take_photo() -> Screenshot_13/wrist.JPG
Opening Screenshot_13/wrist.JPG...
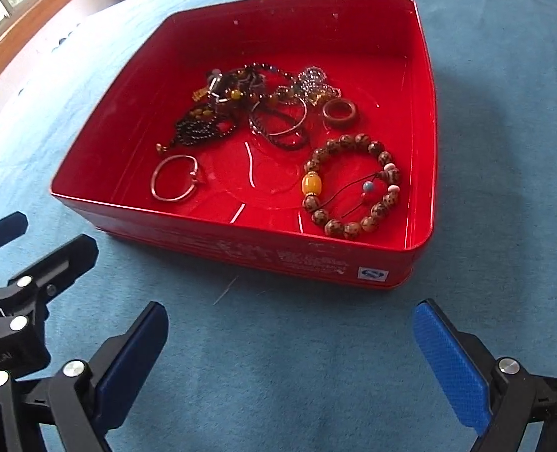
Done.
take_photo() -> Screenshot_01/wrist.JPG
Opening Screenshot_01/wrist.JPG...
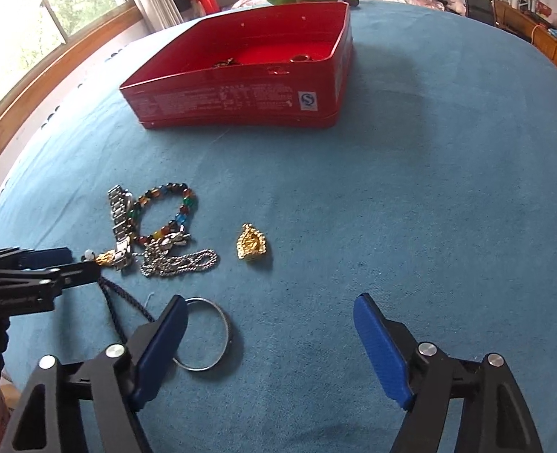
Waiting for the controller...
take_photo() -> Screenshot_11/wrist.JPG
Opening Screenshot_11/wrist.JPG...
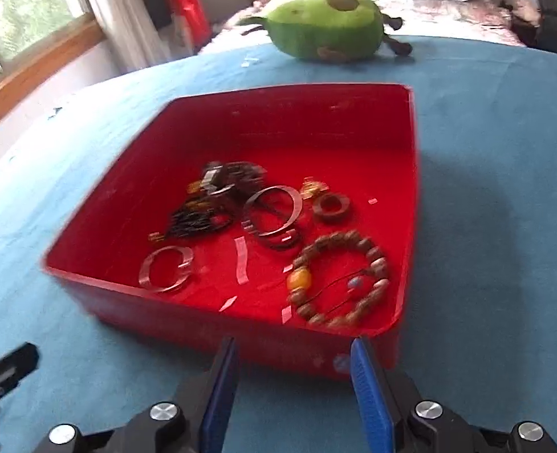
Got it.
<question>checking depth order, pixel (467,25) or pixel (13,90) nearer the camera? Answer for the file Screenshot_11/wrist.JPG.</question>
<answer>Pixel (13,90).</answer>
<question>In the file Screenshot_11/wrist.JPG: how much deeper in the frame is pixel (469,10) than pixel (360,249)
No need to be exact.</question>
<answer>1332 mm.</answer>
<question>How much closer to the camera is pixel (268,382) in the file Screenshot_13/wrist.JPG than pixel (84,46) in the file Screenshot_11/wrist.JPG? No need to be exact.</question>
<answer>1361 mm.</answer>
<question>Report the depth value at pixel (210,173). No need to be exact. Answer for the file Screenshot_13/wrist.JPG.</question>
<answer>234 mm.</answer>
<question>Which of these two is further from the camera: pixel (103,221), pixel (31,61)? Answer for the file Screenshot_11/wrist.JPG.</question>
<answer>Pixel (31,61).</answer>
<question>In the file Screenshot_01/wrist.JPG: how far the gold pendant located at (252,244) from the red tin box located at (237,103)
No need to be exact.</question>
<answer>136 mm.</answer>
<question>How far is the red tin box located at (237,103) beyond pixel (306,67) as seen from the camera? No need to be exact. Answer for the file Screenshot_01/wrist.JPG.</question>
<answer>50 mm.</answer>
